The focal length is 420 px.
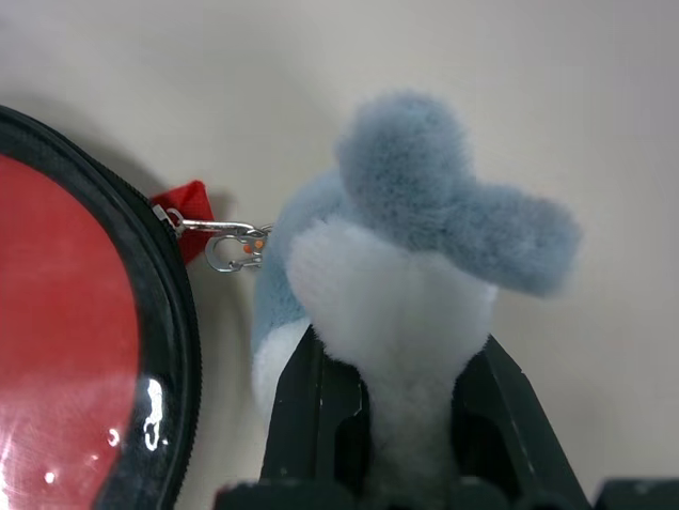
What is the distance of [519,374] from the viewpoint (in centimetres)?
6.5

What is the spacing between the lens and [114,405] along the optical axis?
126mm

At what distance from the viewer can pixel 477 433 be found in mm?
61

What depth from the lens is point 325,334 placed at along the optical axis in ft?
0.216

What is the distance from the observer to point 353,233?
6.3 centimetres

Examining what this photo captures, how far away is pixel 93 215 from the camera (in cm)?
13.3

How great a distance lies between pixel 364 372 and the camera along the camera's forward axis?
6.4 centimetres

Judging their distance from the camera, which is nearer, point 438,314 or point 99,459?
point 438,314

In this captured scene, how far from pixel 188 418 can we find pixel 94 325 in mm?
42

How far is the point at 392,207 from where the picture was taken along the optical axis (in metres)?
0.059

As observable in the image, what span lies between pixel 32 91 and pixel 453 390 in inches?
6.90

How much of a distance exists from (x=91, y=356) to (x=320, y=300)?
101 millimetres

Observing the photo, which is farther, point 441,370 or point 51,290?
point 51,290

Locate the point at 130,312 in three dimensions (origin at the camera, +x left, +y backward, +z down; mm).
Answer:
(65, -130, 18)

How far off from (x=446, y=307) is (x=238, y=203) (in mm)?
109

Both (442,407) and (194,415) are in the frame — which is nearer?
(442,407)

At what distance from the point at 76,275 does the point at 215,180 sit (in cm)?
5.5

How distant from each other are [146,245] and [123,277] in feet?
0.042

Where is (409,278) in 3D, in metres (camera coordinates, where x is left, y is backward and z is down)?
(-0.010, -0.060, 0.003)

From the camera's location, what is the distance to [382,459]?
6.6cm

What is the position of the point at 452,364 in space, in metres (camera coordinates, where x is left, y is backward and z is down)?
(-0.017, -0.063, 0.016)
